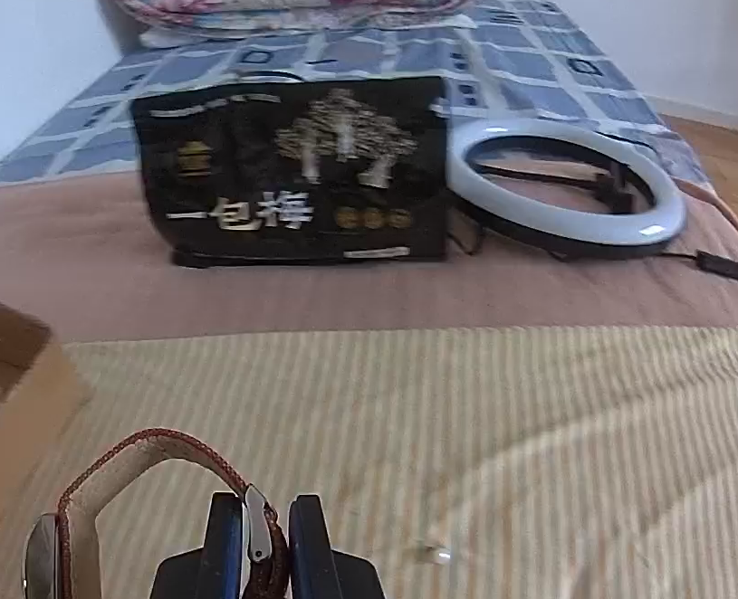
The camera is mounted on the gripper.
### What distance is the cardboard box seen at 34,409 from the camera at? I need it in metres.
~0.287 m

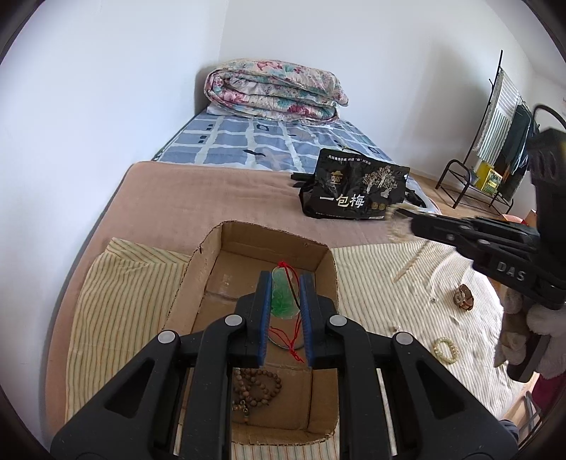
### What distance is the open brown cardboard box seen at 329,283 from the camera at? I need it in metres.
~0.274 m

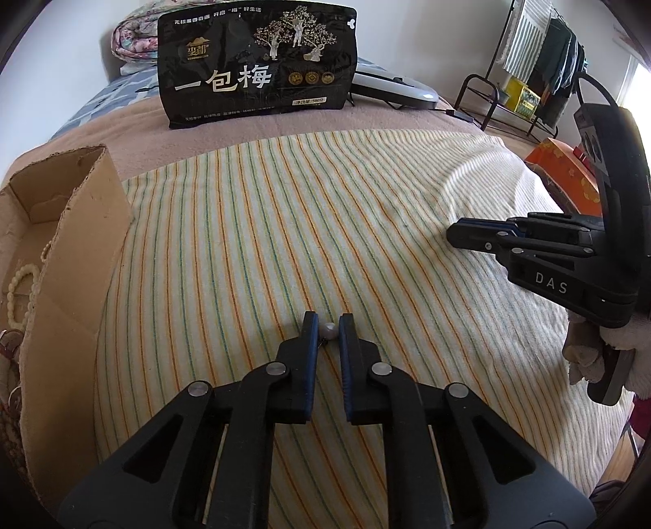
### What distance is the metal rack seen at 493,99 from the camera at? I need it in metres.
~1.185 m

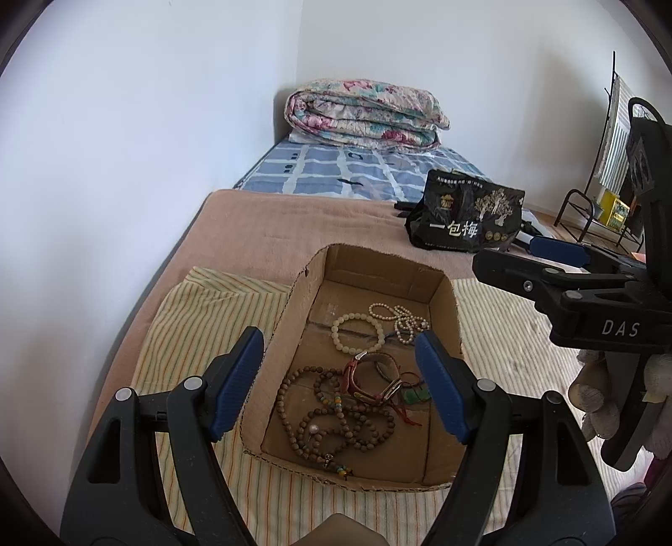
### What distance is the striped cloth seen at 198,311 from the camera at? I need it in metres.
~0.292 m

